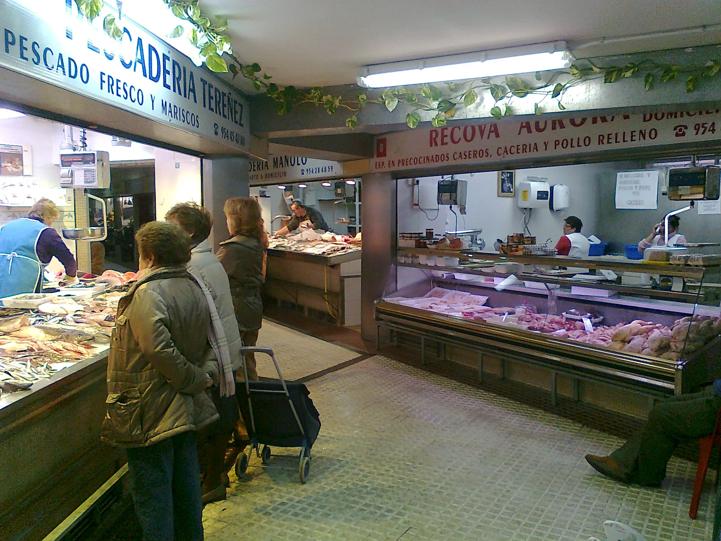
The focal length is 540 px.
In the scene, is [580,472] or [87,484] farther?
[580,472]

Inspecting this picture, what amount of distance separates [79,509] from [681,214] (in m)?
9.32

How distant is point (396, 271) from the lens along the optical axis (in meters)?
7.41

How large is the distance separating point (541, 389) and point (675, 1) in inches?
140

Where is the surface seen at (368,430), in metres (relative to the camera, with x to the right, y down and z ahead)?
(0.06, 1.32, 4.42)

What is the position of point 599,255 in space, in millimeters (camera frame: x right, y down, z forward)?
(2720, -166, 6129)

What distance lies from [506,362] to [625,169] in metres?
2.47

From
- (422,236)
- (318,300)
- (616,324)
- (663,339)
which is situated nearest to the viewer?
(663,339)

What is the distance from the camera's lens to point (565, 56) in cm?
390

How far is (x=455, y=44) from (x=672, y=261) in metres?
2.48

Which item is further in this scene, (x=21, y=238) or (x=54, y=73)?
(x=21, y=238)

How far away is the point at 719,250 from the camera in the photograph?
16.2ft

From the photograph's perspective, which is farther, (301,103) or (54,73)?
(301,103)

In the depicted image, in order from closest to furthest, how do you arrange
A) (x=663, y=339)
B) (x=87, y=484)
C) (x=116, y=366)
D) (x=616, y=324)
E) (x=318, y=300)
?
1. (x=116, y=366)
2. (x=87, y=484)
3. (x=663, y=339)
4. (x=616, y=324)
5. (x=318, y=300)

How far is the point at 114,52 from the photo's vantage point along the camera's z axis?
307 cm

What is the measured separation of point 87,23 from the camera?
2.82 meters

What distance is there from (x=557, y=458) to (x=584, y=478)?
31cm

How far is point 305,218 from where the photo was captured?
11.1 m

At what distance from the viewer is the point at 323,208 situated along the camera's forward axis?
15.3 m

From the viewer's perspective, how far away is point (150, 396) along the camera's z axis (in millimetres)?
2396

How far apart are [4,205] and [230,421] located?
5.41 metres

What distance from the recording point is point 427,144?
6684 millimetres

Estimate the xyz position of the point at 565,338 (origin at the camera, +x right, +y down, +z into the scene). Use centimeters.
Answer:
(185, 61, 485)
